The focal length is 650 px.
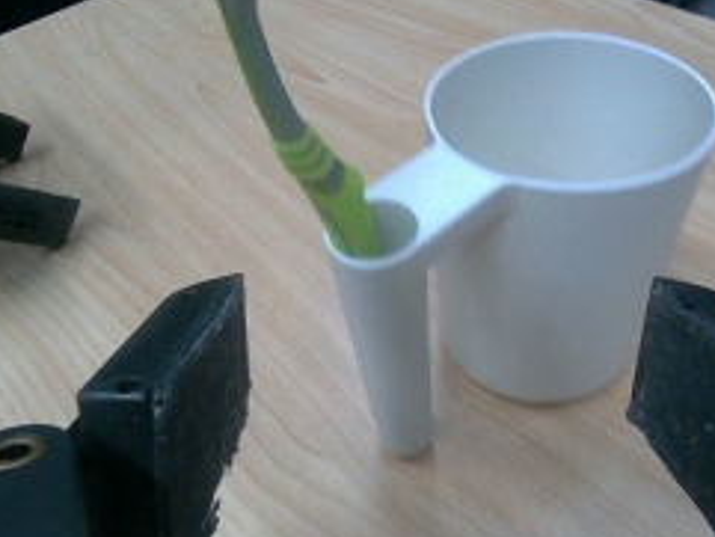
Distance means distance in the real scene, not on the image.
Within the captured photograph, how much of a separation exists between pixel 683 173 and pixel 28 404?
23.1cm

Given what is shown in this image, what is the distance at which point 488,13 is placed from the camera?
41.8cm

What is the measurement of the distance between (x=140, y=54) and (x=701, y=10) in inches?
65.34

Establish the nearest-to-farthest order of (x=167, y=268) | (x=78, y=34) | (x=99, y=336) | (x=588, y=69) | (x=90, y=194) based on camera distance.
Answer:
1. (x=588, y=69)
2. (x=99, y=336)
3. (x=167, y=268)
4. (x=90, y=194)
5. (x=78, y=34)

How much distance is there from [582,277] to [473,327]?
0.141ft

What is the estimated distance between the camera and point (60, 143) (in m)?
0.368

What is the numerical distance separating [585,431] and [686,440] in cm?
12.7

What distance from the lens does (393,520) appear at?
19.3cm

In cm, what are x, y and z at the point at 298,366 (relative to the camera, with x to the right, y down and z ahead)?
(-2.2, 3.6, 23.8)

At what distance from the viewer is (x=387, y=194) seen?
0.149 meters

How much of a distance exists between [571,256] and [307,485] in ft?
0.361

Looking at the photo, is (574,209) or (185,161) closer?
(574,209)

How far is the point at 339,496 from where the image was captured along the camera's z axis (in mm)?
201

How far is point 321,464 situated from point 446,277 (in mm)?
74

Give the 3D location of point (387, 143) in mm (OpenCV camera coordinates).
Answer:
(15, -63, 331)

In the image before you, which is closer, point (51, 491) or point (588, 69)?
point (51, 491)

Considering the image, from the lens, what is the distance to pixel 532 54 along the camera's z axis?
197 millimetres

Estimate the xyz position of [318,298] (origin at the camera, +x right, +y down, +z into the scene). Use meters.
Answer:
(-0.015, 0.012, 0.261)

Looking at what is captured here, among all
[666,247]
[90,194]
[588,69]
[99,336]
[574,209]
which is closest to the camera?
[574,209]

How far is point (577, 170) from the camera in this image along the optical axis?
0.711 feet

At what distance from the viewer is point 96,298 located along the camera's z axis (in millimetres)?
278

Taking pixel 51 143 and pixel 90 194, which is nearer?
pixel 90 194

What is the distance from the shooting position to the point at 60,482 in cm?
6.1
